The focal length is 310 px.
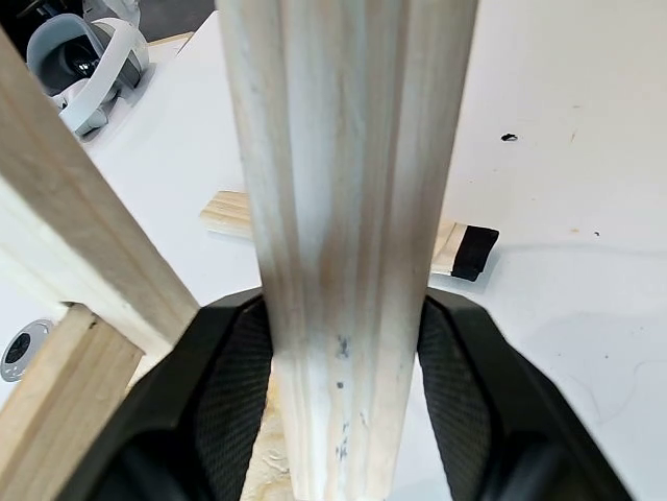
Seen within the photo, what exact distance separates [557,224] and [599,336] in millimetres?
77

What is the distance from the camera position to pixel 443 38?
48mm

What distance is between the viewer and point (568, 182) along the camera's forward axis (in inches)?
8.87

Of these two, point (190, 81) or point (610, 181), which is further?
point (190, 81)

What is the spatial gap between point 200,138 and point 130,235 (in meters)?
0.36

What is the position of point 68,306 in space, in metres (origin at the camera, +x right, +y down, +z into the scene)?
(-0.075, 0.009, 0.088)

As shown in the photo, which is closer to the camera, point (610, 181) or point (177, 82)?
point (610, 181)

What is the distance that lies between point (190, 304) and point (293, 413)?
0.161 feet

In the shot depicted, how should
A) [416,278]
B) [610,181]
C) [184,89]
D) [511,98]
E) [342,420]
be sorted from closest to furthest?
[416,278] < [342,420] < [610,181] < [511,98] < [184,89]

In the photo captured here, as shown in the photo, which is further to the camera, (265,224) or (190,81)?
(190,81)

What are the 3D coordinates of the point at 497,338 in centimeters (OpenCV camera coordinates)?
(3.3, 1.4, 6.6)

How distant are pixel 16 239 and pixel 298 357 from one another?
0.220 feet

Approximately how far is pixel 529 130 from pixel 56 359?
317mm

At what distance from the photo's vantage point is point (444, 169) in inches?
2.41

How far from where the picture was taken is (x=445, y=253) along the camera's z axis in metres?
0.21

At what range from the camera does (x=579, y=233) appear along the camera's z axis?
206 mm

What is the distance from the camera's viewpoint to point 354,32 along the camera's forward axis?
46mm

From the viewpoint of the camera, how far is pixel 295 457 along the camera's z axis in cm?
11.5

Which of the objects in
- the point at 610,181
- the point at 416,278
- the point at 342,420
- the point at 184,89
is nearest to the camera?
the point at 416,278

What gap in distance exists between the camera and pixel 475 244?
8.04 inches

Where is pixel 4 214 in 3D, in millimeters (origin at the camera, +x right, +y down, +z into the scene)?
(-64, -11, 59)

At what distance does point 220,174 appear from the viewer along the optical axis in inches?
13.23

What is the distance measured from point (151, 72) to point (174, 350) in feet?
2.07
